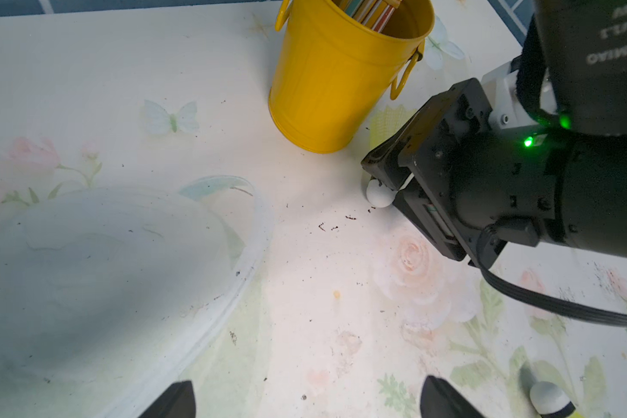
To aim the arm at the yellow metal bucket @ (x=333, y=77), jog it 0.7 inches to the right and 3.1 inches up.
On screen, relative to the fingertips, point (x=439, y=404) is lower.
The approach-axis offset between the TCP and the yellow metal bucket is 6.3 inches.
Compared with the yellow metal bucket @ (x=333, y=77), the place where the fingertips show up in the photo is lower.
